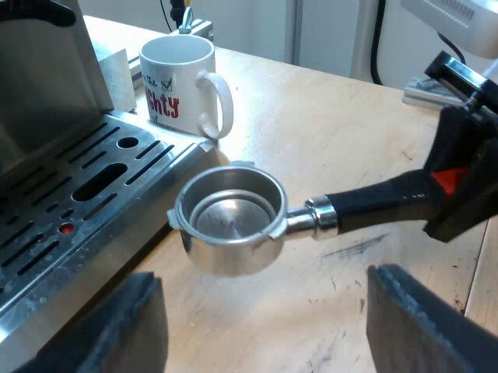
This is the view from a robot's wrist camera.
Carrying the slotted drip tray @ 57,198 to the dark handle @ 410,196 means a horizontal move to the right in the frame.
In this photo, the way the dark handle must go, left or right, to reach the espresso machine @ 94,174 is left.
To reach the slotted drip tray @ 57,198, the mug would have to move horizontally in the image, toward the left.
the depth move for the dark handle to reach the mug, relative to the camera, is farther
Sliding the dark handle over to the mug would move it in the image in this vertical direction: up.
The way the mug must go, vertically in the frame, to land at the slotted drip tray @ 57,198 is down.
